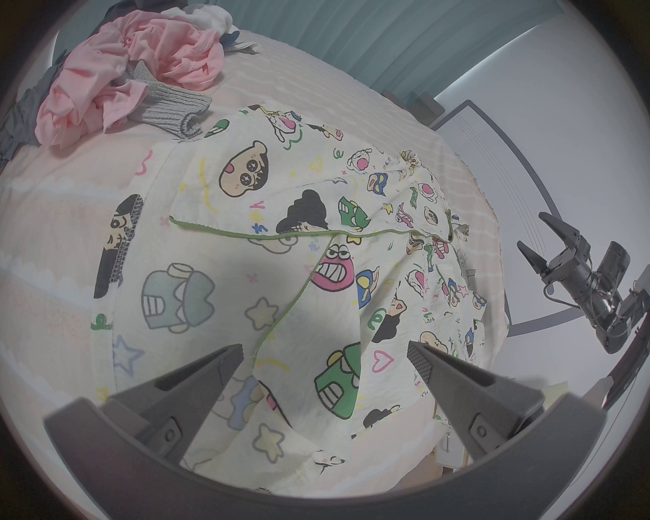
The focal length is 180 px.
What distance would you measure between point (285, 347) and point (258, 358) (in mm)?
19

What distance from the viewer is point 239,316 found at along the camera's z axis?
0.100 m

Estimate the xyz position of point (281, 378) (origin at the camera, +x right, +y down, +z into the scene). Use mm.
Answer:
(-27, 76, 97)

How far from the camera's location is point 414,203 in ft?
0.963

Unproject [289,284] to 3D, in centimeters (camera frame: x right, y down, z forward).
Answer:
(-2.5, 1.8, 12.5)

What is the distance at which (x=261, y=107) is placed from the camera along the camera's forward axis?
0.179 m

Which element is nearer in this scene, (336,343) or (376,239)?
(336,343)

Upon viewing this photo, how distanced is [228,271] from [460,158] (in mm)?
1377

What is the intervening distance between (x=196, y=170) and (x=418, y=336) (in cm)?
25.6

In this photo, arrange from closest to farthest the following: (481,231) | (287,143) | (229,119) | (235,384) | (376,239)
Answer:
(235,384)
(229,119)
(287,143)
(376,239)
(481,231)

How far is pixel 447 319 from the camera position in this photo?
0.211 metres

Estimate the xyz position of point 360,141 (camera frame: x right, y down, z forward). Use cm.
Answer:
(5.5, -18.0, 23.3)

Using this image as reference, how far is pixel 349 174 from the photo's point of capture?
0.223 metres

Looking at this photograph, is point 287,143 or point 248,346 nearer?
point 248,346

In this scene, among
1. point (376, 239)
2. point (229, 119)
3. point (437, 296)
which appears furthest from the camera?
point (437, 296)

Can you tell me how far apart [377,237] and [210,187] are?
165 mm

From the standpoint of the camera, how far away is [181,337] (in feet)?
0.253

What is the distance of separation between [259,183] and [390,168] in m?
0.267

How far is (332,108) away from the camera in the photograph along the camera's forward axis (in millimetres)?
301

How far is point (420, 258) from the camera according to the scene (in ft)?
0.729

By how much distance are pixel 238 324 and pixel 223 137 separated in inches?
5.35

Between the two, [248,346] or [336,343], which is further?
[336,343]

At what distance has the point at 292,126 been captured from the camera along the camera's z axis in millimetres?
149
